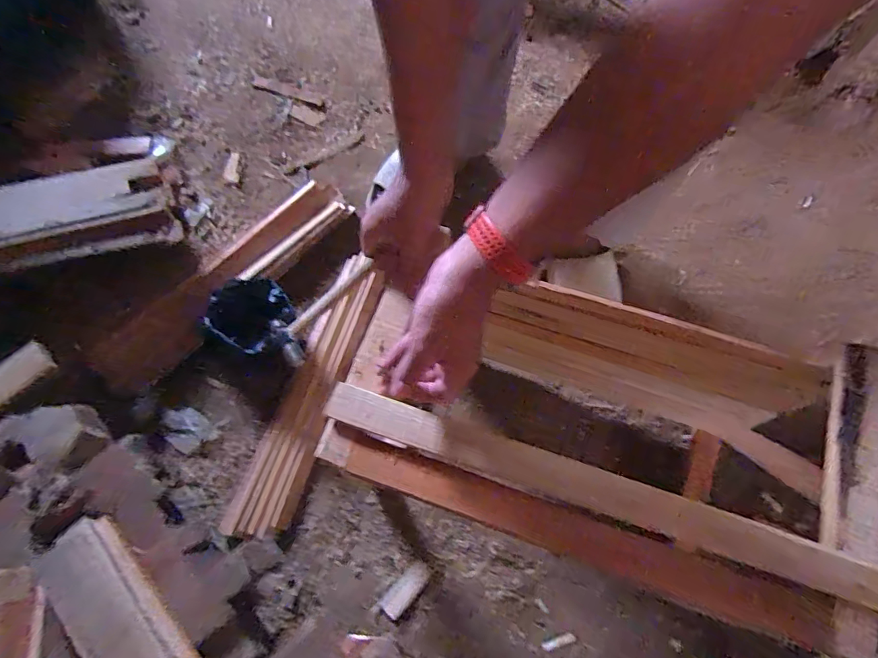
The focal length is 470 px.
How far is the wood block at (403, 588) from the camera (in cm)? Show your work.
Edges: (426, 564), (383, 615)
True size ≈ 10.1 cm
Size in the image = √((426 - 383)² + (615 - 564)²) = 67 px
Depth = focal length × true size / size in the image = 470 × 10.1 / 67 = 70.9 cm
